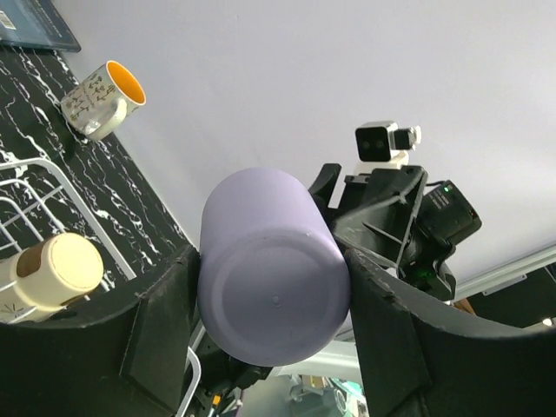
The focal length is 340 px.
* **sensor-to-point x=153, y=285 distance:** 97 millimetres
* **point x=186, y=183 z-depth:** 796 millimetres
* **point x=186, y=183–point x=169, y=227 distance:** 126 millimetres
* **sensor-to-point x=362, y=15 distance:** 654 millimetres
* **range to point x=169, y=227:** 718 millimetres
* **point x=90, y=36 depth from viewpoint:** 714 millimetres
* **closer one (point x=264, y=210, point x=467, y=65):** point x=264, y=210
